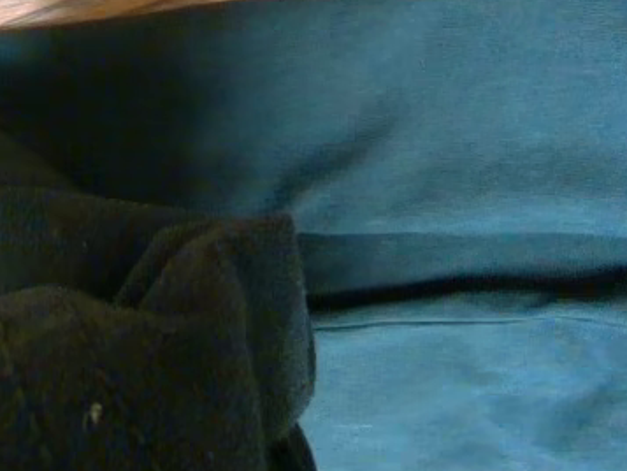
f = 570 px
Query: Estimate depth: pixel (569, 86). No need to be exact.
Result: Roughly 16 cm
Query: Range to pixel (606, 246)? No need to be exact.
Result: Roughly 18 cm
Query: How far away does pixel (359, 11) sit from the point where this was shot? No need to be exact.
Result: Roughly 15 cm
